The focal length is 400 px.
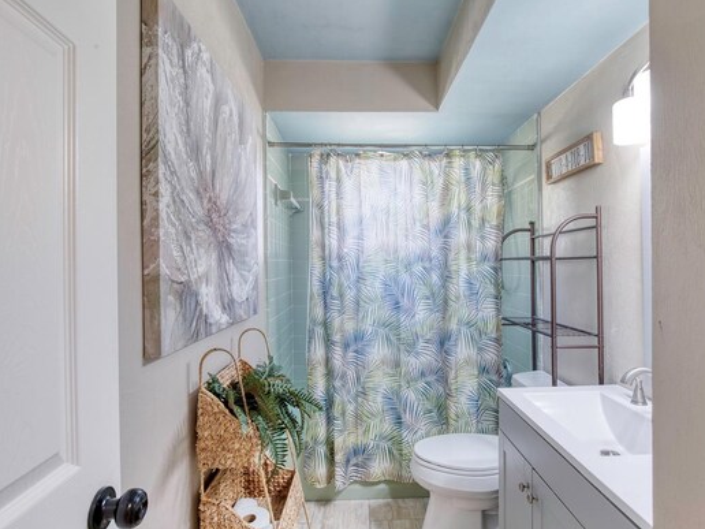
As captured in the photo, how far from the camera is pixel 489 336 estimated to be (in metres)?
2.13

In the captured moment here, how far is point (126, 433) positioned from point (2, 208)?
53 centimetres

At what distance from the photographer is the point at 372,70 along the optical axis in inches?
81.3

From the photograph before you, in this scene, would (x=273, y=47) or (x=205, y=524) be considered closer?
(x=205, y=524)

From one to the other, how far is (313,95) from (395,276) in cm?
103

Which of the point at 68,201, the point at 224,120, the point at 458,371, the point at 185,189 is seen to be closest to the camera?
the point at 68,201

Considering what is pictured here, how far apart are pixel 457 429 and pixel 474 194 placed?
126 centimetres

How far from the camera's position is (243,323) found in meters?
1.59

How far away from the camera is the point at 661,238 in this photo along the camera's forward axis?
1.73 ft

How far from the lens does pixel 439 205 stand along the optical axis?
2.16m

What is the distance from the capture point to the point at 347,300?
214 cm

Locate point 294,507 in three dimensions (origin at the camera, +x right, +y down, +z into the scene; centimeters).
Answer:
(-17, 73, 122)

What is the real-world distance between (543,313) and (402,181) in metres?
1.03

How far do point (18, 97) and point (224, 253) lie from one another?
0.82 metres

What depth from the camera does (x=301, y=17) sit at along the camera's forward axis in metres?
1.71

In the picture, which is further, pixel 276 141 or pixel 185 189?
pixel 276 141

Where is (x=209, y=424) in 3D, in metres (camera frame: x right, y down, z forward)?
(-0.37, 0.41, 1.07)

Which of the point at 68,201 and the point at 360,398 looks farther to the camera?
the point at 360,398

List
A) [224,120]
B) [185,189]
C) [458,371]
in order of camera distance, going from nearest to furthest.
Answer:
[185,189], [224,120], [458,371]

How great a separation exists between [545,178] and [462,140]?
2.24 feet

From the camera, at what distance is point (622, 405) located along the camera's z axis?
1284 millimetres

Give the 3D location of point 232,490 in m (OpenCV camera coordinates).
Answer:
(-0.36, 0.68, 1.23)

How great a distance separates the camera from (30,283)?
477 mm
